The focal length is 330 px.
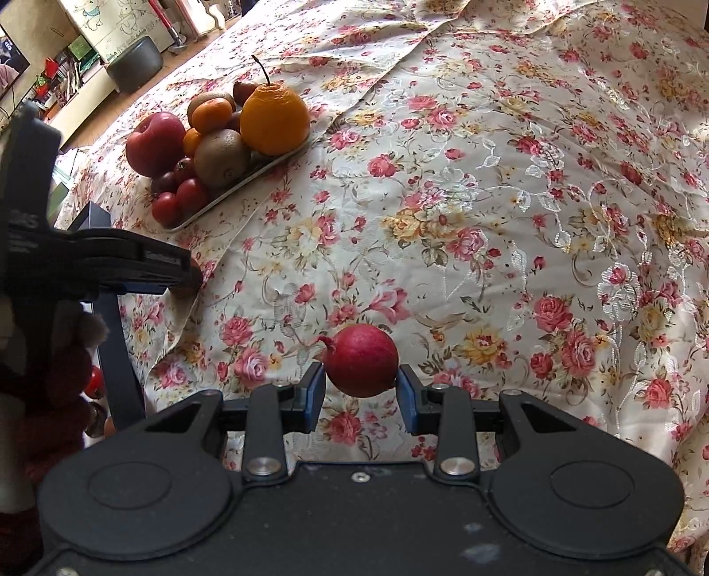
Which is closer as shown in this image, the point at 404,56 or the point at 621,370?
the point at 621,370

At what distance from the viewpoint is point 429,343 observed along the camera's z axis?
201mm

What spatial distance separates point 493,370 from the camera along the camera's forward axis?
18.7 centimetres

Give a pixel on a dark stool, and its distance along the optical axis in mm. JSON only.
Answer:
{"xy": [135, 64], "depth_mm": 1381}

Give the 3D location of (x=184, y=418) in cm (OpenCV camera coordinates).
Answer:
(-4.8, 3.4, 7.5)

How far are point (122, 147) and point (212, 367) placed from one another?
1.429 ft

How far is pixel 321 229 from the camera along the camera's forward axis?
244mm

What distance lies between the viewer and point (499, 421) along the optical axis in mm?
84

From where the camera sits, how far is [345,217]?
0.794 ft

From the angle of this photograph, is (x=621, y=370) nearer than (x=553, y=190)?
Yes

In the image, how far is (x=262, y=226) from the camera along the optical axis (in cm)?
26.0

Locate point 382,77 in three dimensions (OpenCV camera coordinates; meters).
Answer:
(0.020, -0.229, 0.298)

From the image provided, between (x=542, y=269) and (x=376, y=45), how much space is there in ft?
1.142

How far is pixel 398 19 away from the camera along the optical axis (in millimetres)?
347

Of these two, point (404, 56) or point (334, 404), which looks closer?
point (334, 404)

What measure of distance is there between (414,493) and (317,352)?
169 mm

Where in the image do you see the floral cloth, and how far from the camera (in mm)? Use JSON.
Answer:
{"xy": [532, 200], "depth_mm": 215}

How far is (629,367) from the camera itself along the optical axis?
6.59 inches

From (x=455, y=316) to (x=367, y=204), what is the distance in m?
0.105
